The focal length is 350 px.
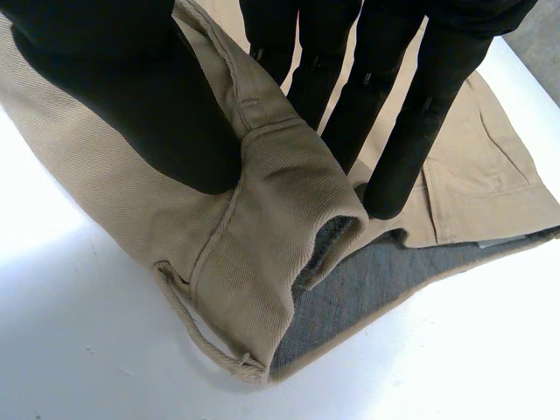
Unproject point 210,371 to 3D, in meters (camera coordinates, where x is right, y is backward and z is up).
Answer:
(-0.025, -0.127, -0.061)

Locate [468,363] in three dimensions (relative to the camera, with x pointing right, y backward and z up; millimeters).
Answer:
(112, -199, -91)

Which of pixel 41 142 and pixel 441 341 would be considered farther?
pixel 441 341

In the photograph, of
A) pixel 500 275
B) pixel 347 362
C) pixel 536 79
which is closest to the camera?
pixel 347 362

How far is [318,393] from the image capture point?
0.14 m

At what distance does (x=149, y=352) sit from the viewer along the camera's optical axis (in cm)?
12.0

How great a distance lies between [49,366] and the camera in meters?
0.11

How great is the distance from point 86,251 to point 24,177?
0.04 metres

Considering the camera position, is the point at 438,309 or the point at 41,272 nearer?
the point at 41,272

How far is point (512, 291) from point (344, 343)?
16.9cm

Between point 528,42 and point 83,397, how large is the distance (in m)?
0.76

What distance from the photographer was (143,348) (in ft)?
0.39

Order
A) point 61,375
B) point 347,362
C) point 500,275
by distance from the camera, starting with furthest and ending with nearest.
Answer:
point 500,275
point 347,362
point 61,375

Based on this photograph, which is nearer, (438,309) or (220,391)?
(220,391)

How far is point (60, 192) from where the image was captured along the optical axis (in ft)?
0.42

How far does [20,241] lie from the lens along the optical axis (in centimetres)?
11.9

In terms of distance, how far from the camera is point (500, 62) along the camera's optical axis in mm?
534

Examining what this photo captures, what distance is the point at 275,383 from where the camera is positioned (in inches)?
5.43

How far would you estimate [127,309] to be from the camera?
0.403 ft

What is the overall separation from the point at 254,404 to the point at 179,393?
29 millimetres

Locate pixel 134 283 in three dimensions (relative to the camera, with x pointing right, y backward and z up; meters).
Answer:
(-0.053, -0.127, -0.028)

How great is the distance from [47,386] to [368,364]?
13.0 cm
